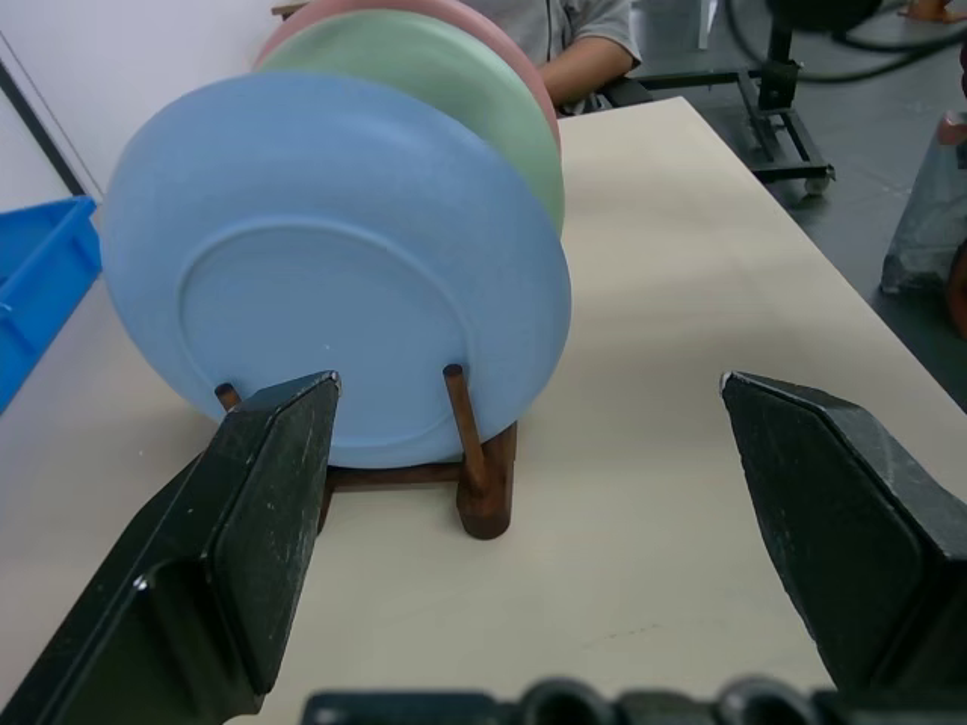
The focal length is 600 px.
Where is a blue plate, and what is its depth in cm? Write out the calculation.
Pixel: (331, 272)
Endpoints: (112, 180), (561, 352)
Size in pixels = sqrt((561 - 112)^2 + (352 - 180)^2) = 481 px
True size: about 17.4 cm
Distance from the camera = focal length * true size / size in pixels = 600 * 17.4 / 481 = 21.7 cm
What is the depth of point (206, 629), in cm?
6.2
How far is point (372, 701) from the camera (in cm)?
4.9
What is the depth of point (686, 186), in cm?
50.9
